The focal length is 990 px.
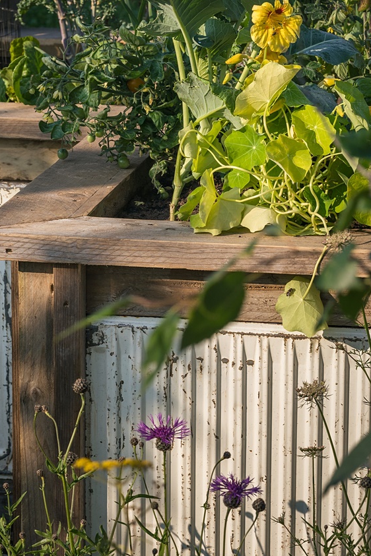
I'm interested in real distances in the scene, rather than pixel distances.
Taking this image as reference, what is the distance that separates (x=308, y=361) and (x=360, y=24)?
0.82m

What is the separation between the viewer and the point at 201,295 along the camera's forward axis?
569mm

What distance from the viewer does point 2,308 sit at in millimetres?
2812

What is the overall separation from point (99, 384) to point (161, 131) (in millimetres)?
615

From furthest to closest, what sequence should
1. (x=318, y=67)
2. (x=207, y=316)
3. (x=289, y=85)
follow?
(x=318, y=67) → (x=289, y=85) → (x=207, y=316)

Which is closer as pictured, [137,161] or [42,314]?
[42,314]

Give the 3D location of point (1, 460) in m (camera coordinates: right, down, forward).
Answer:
(-0.54, 0.53, 2.90)

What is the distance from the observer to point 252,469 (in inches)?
72.4

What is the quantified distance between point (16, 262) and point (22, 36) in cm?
199

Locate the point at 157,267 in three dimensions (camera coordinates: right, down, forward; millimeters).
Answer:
(-50, -19, 1762)

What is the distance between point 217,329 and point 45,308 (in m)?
1.27

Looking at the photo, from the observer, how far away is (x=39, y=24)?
7.66m

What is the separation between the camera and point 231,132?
6.19ft

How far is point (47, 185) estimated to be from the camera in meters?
2.08

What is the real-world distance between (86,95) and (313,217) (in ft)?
2.06

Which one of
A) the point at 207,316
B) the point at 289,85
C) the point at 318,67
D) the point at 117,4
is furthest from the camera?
the point at 117,4

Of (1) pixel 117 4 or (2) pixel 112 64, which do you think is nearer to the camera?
(2) pixel 112 64

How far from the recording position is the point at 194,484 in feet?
6.07

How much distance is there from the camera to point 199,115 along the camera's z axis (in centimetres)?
190

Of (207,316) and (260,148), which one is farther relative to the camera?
(260,148)

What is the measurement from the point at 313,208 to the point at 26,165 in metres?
1.12

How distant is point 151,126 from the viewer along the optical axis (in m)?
2.15

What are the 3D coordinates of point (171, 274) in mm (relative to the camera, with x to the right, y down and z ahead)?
(-26, -7, 1784)
